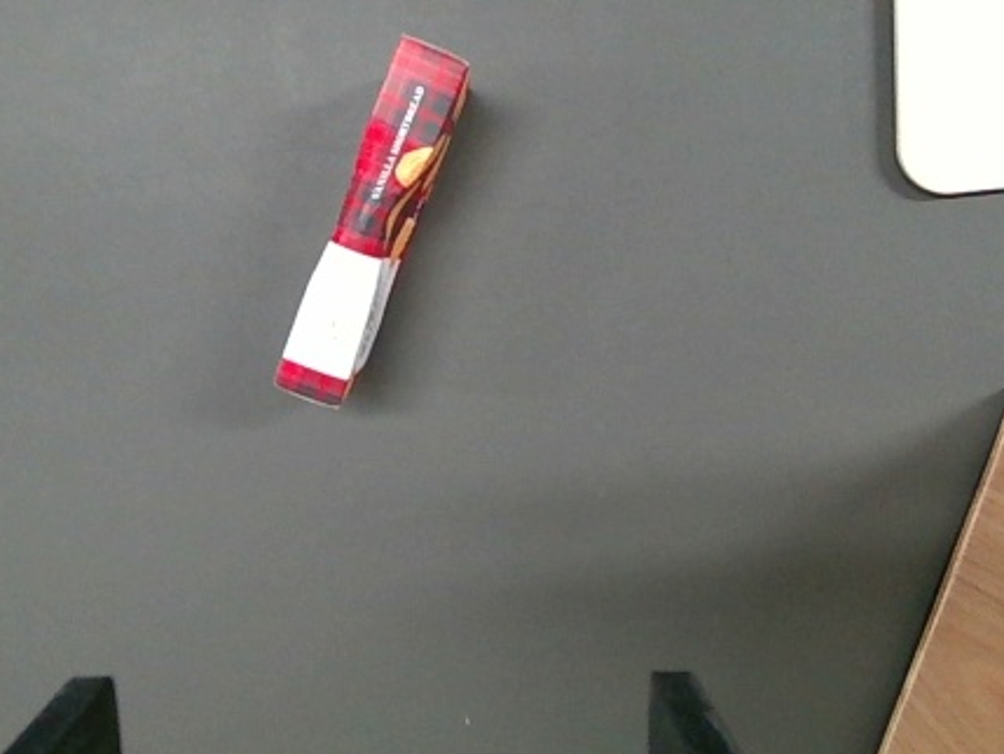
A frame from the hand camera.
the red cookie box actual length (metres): 0.208
